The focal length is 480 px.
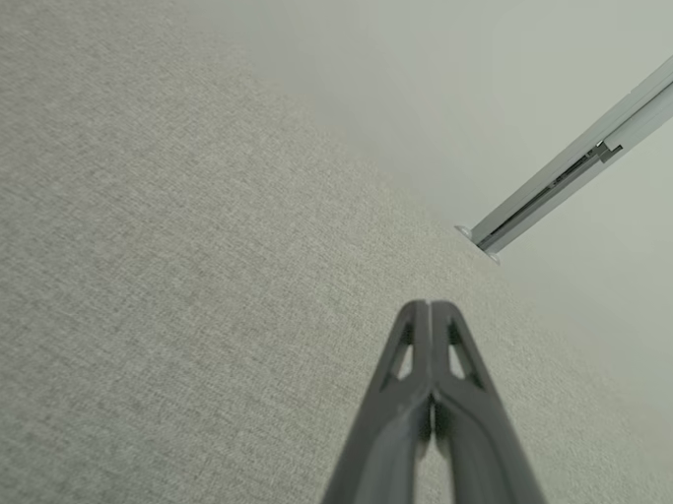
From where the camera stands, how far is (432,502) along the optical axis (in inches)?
8.03

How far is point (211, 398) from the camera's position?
0.184 meters

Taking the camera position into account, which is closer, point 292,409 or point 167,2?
point 292,409

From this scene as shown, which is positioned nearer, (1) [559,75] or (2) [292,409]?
(2) [292,409]

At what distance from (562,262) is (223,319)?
0.728 metres

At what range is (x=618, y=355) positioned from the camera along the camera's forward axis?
85.6cm

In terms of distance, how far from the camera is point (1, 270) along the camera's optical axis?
176 millimetres

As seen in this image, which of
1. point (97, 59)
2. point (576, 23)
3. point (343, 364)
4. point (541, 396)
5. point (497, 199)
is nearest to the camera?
point (343, 364)

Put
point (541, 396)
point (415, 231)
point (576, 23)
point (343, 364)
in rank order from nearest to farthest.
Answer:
point (343, 364)
point (541, 396)
point (415, 231)
point (576, 23)

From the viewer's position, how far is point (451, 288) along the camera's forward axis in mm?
344

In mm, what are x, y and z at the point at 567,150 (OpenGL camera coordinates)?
(347, 158, -693)

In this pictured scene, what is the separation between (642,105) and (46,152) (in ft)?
2.338

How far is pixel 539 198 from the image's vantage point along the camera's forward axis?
0.755 m

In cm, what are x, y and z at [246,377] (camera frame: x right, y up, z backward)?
(-3.4, -4.9, -19.7)

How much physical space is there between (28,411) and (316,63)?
653 mm

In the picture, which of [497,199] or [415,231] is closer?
[415,231]

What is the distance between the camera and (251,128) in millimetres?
327

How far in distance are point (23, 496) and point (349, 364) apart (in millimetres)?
127

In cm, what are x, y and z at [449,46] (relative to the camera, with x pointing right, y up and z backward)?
(15.5, 28.3, -66.4)

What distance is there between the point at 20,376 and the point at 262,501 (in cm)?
8.3

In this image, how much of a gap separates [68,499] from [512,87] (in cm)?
68.7

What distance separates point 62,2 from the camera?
30.0 cm

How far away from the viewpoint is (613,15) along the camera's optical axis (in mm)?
590
